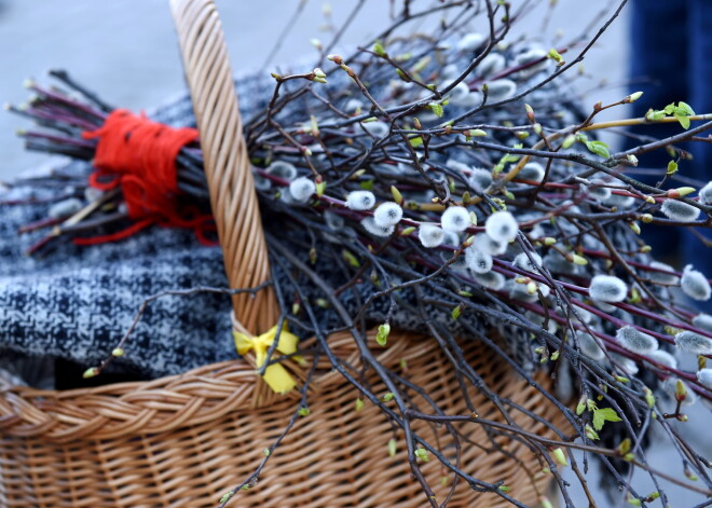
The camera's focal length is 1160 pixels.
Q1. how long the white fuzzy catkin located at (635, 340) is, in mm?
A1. About 23 millimetres.

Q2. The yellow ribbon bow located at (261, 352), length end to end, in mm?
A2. About 47 millimetres.

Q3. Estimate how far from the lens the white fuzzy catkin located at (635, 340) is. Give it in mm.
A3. About 618 millimetres.

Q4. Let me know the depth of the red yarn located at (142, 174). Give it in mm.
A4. About 787 millimetres.

